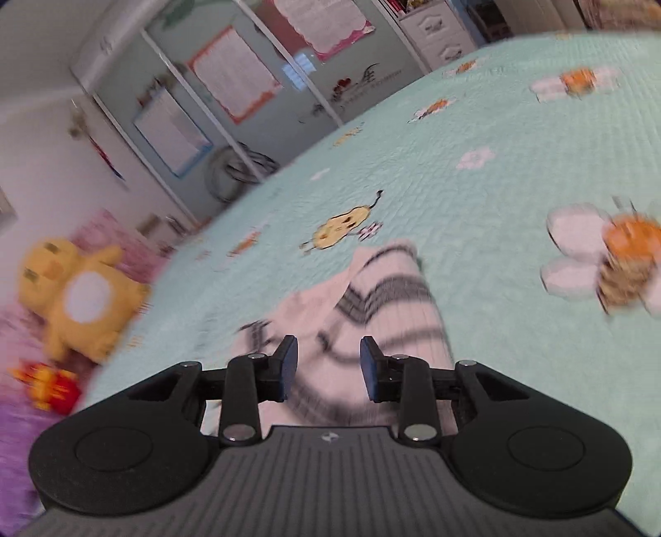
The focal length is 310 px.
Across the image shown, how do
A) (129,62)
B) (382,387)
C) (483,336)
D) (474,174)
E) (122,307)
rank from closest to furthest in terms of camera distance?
(382,387)
(483,336)
(474,174)
(122,307)
(129,62)

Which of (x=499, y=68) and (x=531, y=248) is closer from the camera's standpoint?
(x=531, y=248)

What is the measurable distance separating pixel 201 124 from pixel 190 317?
184.3 cm

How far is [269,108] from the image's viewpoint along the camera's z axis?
1809 millimetres

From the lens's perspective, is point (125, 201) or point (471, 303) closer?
point (471, 303)

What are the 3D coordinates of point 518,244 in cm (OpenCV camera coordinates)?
(13.9, -1.9, 20.1)

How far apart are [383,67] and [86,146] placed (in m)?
2.092

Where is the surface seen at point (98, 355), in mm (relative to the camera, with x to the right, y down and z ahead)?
(-890, 327, 886)

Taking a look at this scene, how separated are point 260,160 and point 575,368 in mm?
2174

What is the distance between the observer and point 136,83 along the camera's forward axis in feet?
5.339

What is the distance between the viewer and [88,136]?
1.543 m

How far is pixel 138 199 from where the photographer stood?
1858 mm

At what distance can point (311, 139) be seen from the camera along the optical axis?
193.1cm

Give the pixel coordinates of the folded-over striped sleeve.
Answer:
(388,289)

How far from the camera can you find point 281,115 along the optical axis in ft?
6.025

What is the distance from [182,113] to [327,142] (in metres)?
1.492

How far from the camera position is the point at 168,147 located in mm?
1949

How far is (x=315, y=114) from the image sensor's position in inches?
71.96
